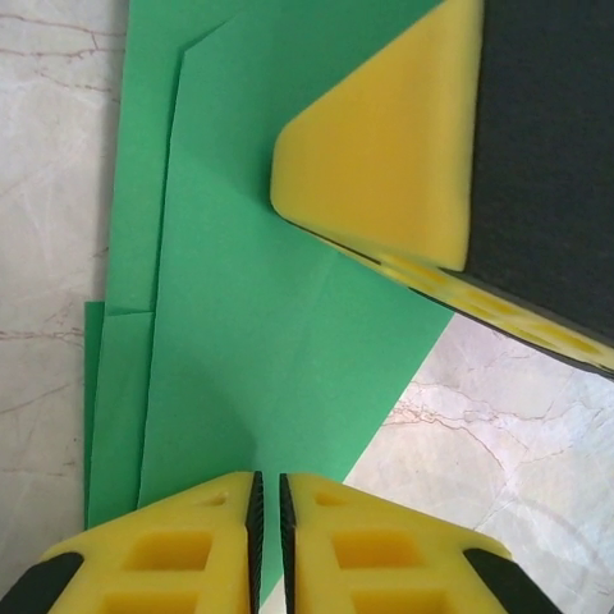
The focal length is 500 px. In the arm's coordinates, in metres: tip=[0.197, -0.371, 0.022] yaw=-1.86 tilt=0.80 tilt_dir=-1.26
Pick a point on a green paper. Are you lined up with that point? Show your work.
Green paper: at (289, 348)
Going straight down, the gripper lands at: (252, 490)
Error right in the image ≈ 0.008 m
Error up in the image ≈ 0.028 m
Image right, in the arm's axes = (cos(yaw), sin(yaw)) = (cos(-1.86), sin(-1.86)) = (-0.285, -0.958)
Image up, in the arm's axes = (-sin(yaw), cos(yaw)) = (0.958, -0.285)
Move = error right × image right + error up × image up = 0.008 × (-0.285, -0.958) + 0.028 × (0.958, -0.285) = (0.025, -0.016) m
Goal = tip + move = (0.197, -0.371) + (0.025, -0.016) = (0.222, -0.387) m
Length of the move = √(0.025² + (-0.016)²) = 0.030 m
Lined up (within 0.02 m)? 0.030 ≥ 0.02, so no
